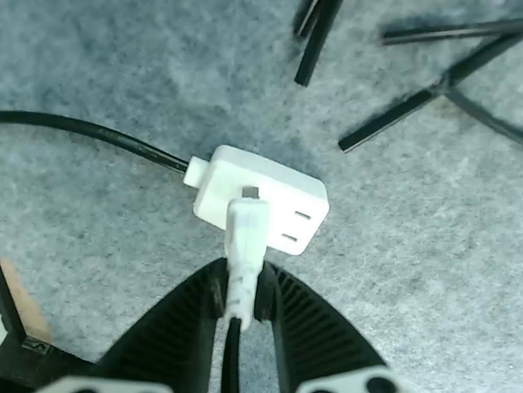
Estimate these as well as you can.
[request] What's the camera's distance to the held plug?
[reply] 11.4cm.
[request] Please tell me how long the held plug is.
[reply] 3.6cm.
[request] open gripper how much for the held plug?
[reply] 1.1cm.
